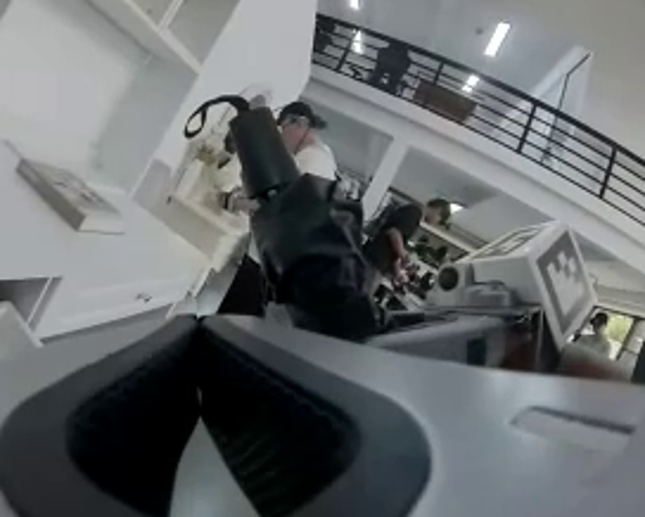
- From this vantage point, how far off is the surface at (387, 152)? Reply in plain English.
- The distance from the camera to the surface at (387, 152) is 4.78 metres.
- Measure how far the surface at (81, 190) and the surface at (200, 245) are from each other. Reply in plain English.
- The 3D distance between the surface at (81, 190) and the surface at (200, 245) comes to 1.03 metres.
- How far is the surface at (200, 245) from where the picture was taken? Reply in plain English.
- Looking through the camera, the surface at (200, 245) is about 1.76 metres away.
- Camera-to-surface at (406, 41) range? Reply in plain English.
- The camera depth at the surface at (406, 41) is 5.30 metres.
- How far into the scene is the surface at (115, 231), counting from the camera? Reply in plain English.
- Along the camera's viewing axis, the surface at (115, 231) is 0.75 metres out.
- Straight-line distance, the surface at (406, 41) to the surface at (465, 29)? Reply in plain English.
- The vector from the surface at (406, 41) to the surface at (465, 29) has a length of 0.96 metres.
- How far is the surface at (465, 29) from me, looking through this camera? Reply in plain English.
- The surface at (465, 29) has a depth from the camera of 4.88 metres.
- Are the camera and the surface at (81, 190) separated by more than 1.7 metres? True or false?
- false
